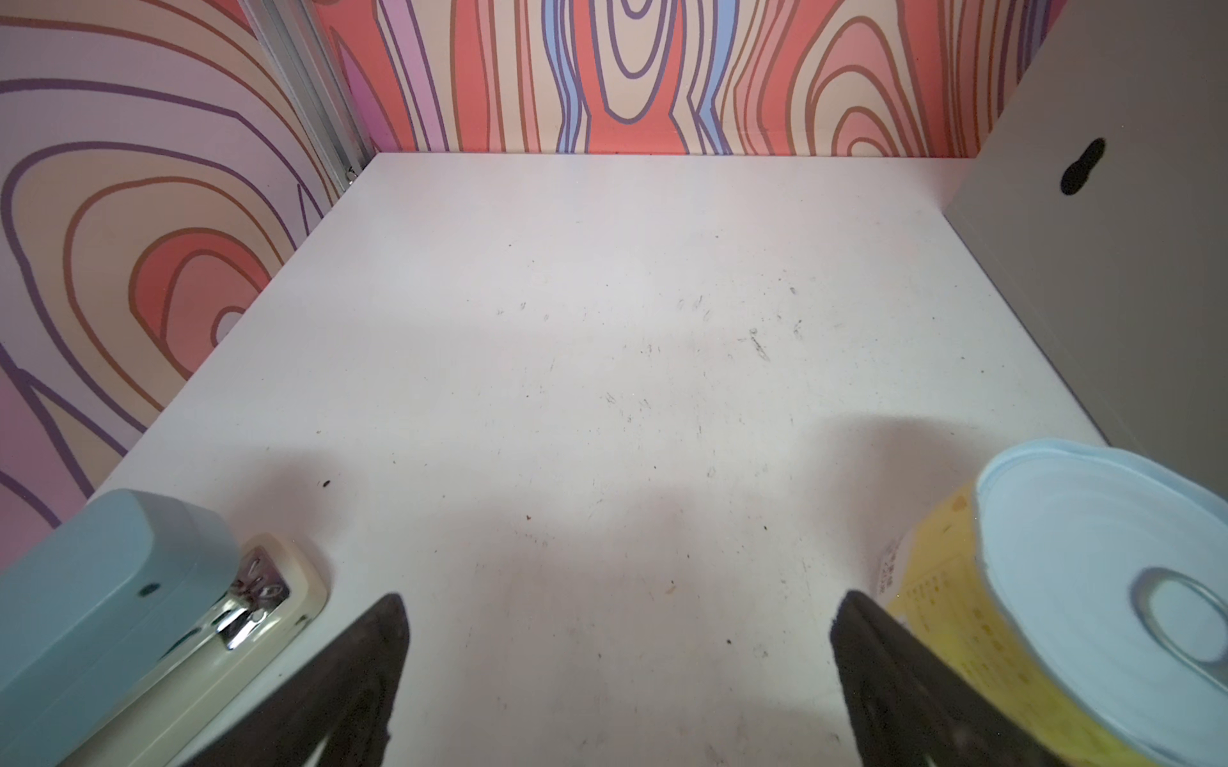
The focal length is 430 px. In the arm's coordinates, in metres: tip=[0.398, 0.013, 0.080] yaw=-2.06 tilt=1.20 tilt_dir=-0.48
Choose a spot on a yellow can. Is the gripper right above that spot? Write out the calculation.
Yellow can: at (1063, 631)
Where the gripper would land: (618, 684)
Gap right in the picture ≈ 0.103 m
Gap up in the picture ≈ 0.000 m
Picture right, in the arm's axes = (cos(yaw), sin(yaw)) = (cos(-2.06), sin(-2.06)) = (-0.470, -0.883)
Picture up, in the arm's axes = (-sin(yaw), cos(yaw)) = (0.883, -0.470)
Move = gap right × picture right + gap up × picture up = 0.103 × (-0.470, -0.883) + 0.000 × (0.883, -0.470) = (-0.048, -0.091) m
New position = tip + move = (0.398, 0.013) + (-0.048, -0.091) = (0.350, -0.078) m
Distance to move = √((-0.048)² + (-0.091)²) = 0.103 m
Lined up (within 0.02 m)? 0.103 ≥ 0.02, so no
